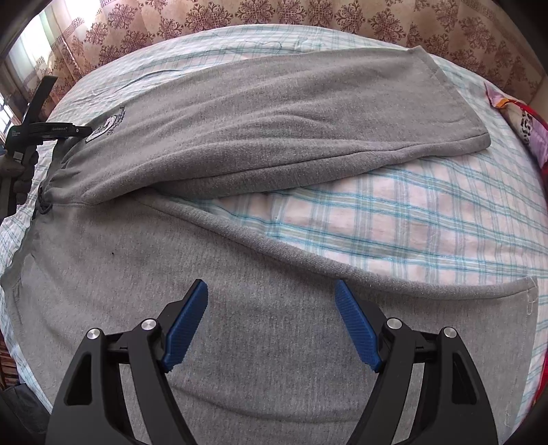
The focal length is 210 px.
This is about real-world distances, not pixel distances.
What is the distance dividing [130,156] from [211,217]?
0.479 feet

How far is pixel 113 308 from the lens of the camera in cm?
13.1

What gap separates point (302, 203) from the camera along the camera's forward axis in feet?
0.521

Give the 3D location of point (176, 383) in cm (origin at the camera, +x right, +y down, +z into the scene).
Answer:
(-6.5, 10.8, 10.5)

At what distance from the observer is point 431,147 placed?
155mm

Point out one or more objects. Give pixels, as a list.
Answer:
- dark drawstring (42, 206)

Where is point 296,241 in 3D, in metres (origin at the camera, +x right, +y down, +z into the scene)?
(0.018, 0.011, 0.148)

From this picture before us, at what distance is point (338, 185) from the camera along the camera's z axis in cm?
16.1

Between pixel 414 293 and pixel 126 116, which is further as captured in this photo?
pixel 126 116

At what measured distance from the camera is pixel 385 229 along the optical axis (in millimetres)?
141

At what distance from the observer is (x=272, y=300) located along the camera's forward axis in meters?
0.128

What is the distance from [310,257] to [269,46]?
35.9cm

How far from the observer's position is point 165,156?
0.476ft

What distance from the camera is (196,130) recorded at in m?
0.194

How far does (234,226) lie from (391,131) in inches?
7.15

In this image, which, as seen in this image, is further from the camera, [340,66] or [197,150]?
[340,66]

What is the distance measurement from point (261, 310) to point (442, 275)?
142 mm

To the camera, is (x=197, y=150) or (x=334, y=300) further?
(x=197, y=150)
